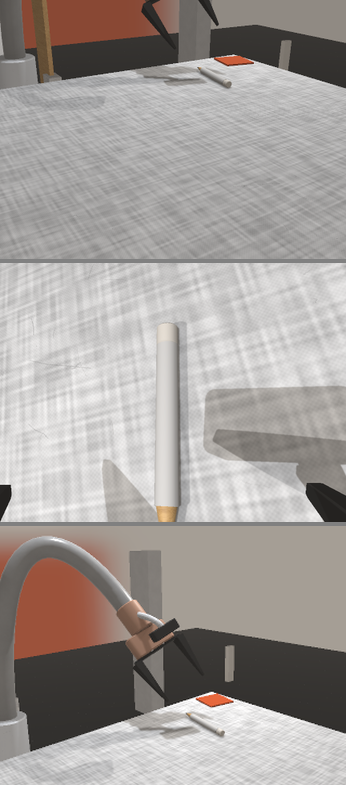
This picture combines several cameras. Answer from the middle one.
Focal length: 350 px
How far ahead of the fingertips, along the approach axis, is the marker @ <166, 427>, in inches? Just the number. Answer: 3.2
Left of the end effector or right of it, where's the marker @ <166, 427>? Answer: right
